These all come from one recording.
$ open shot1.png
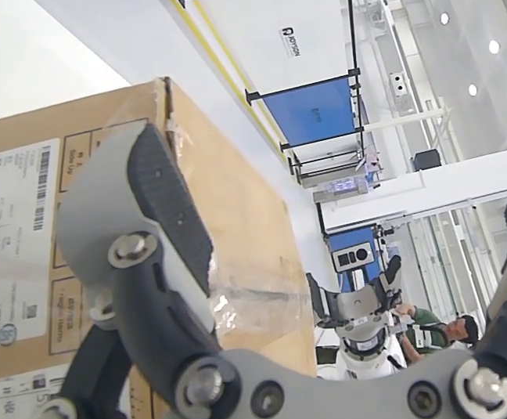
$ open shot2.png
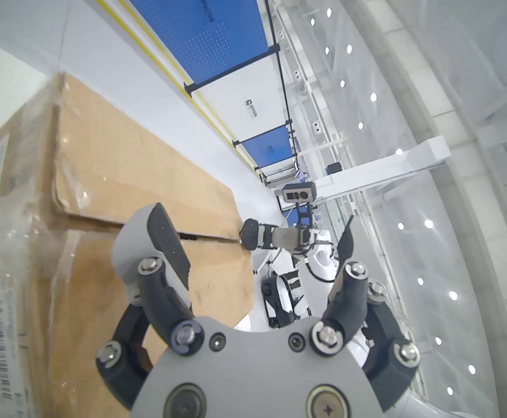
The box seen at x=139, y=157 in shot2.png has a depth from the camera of 18 cm.
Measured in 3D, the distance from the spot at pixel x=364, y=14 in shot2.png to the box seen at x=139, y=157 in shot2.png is 784 cm.
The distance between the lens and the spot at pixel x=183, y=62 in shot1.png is 235 cm.
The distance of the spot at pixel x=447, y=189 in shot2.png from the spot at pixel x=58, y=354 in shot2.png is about 710 cm.
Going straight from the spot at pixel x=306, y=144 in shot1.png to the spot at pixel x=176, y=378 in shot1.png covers 511 cm.
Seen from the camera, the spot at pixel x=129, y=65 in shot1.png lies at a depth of 174 cm.
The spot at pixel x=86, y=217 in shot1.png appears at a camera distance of 9 cm.
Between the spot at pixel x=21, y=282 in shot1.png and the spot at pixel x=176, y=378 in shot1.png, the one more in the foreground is the spot at pixel x=176, y=378 in shot1.png.
